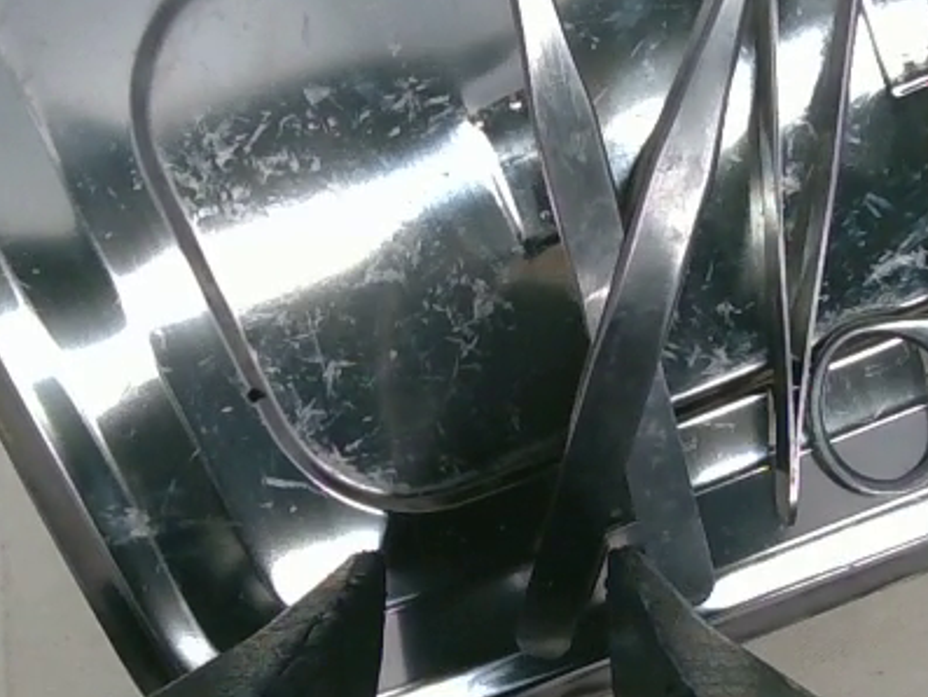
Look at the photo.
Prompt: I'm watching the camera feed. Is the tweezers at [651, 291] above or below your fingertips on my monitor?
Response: Above.

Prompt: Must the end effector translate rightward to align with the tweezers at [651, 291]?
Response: yes

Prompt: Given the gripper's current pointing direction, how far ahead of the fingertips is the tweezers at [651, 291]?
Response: Approx. 28mm.

